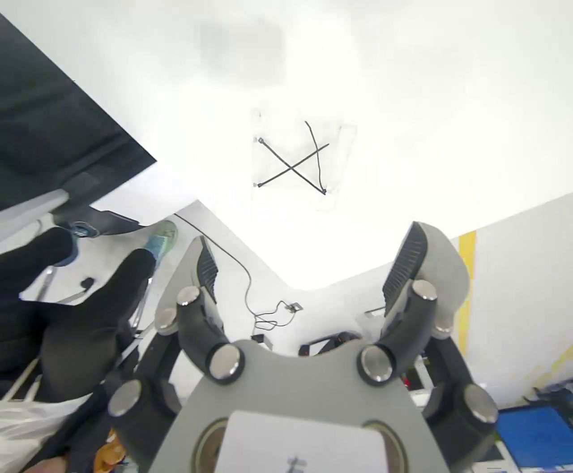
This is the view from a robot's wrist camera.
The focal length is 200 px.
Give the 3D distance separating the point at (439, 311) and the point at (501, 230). 168.3 cm
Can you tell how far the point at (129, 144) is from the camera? 50.7 cm
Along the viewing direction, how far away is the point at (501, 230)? 125.5 cm
